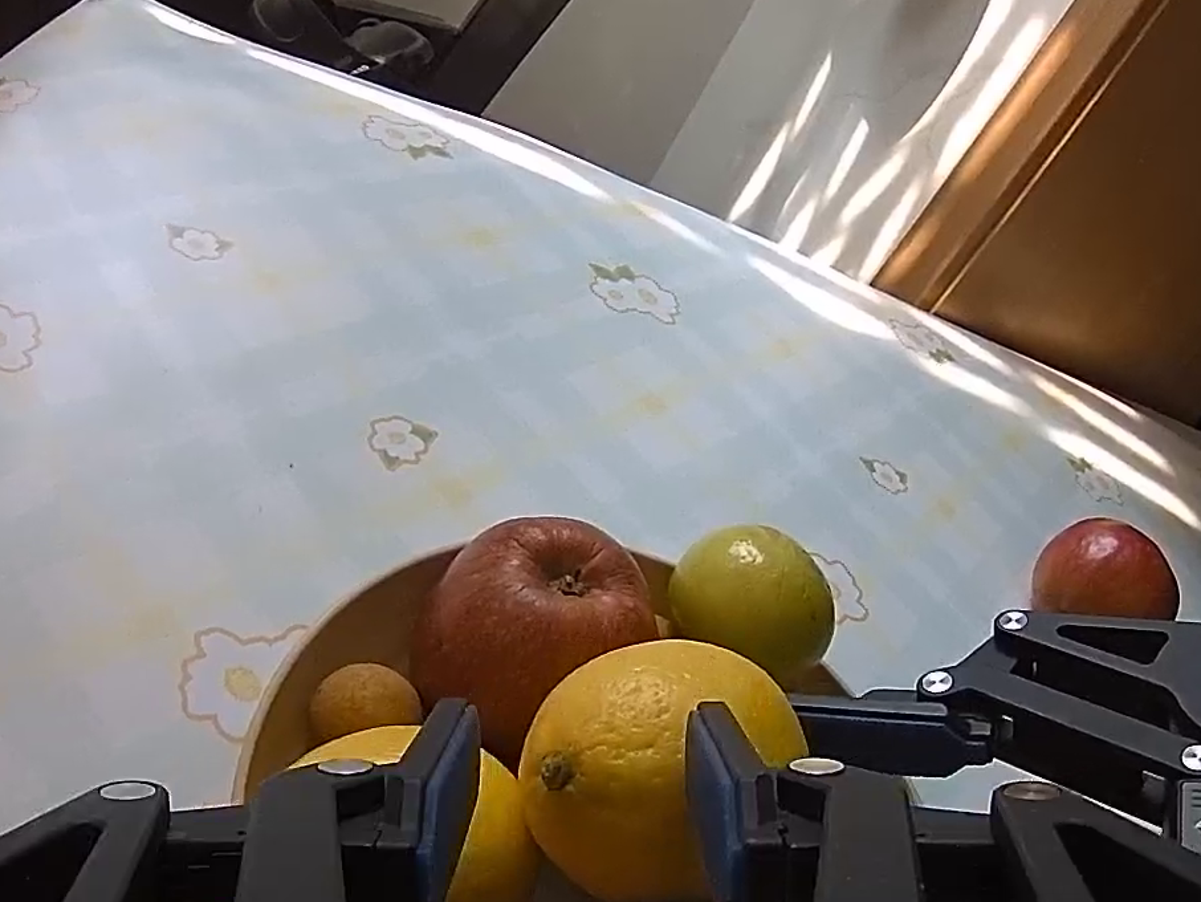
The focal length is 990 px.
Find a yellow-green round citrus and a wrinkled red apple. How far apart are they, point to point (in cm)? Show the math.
Yellow-green round citrus: pixel (599, 773), depth ≈ 17.3 cm
Wrinkled red apple: pixel (533, 600), depth ≈ 22.1 cm
Difference across the image ≈ 3.0 cm
Depth difference = 22.1 − 17.3 = 4.8 cm
Straight-line distance = √(difference across the image² + depth difference²) = √(3.0² + 4.8²) = 5.7 cm
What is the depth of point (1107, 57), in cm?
49.2
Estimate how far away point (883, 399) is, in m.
0.478
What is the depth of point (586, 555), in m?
0.237
